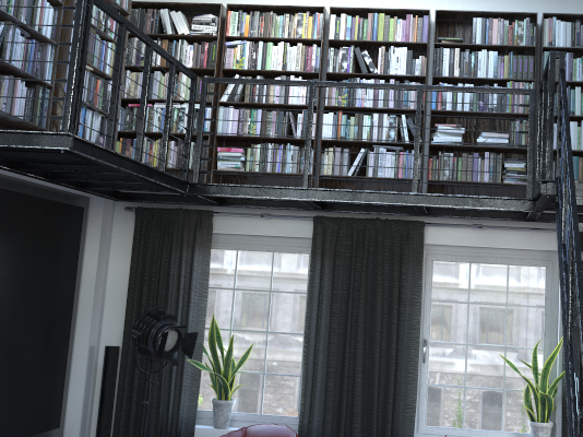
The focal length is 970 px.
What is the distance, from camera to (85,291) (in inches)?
328

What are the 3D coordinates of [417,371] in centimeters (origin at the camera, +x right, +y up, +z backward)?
(103, -124, -796)

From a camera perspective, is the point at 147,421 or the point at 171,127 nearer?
the point at 147,421

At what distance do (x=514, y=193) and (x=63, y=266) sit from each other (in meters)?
3.70

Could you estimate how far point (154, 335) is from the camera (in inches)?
298

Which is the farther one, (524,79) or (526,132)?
(524,79)

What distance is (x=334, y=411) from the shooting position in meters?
8.03

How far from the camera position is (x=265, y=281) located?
846 centimetres

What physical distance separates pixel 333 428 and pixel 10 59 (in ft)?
12.8

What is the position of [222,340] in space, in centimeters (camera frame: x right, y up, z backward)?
(-57, -101, -833)

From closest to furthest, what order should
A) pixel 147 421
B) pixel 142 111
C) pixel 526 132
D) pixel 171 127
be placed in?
pixel 142 111 < pixel 526 132 < pixel 147 421 < pixel 171 127

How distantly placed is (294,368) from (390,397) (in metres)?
0.91

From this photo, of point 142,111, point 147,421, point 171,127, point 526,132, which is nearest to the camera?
point 142,111

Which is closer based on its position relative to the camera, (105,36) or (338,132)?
(105,36)

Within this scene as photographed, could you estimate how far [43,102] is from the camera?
651cm

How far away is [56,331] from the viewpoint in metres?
7.94

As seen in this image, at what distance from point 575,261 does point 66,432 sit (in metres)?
5.08

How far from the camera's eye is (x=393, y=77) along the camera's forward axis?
8010 mm

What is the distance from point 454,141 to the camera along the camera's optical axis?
783 centimetres

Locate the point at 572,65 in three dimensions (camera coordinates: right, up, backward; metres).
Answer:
(2.31, 1.25, -7.71)

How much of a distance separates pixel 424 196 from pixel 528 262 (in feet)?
4.59

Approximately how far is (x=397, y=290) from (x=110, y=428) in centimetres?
260

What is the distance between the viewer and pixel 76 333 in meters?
8.31
